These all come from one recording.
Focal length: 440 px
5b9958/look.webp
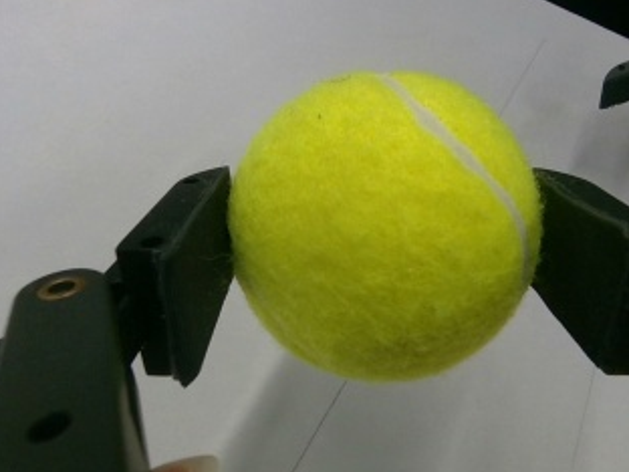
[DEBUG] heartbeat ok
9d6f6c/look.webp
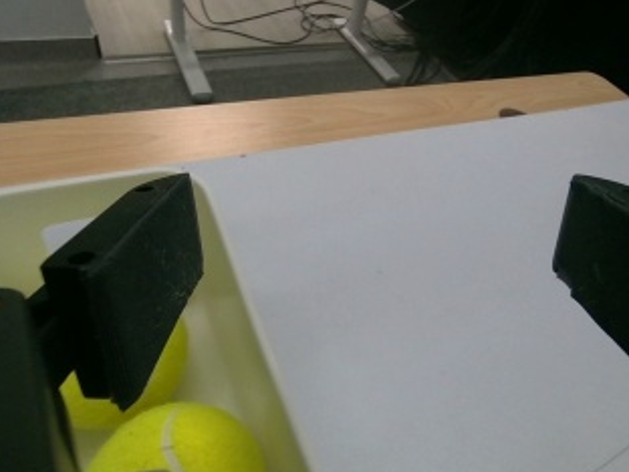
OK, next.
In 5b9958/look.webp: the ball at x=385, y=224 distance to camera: 6 centimetres
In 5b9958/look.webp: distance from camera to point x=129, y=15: 27 centimetres
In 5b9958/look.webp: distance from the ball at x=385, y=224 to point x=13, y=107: 23 centimetres
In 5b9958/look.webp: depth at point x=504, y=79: 29 centimetres
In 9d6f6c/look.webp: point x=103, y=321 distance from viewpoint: 7 centimetres
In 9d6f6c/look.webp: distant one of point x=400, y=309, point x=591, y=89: Point x=591, y=89
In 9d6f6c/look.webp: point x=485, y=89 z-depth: 55 centimetres
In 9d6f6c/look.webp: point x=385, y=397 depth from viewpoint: 24 centimetres
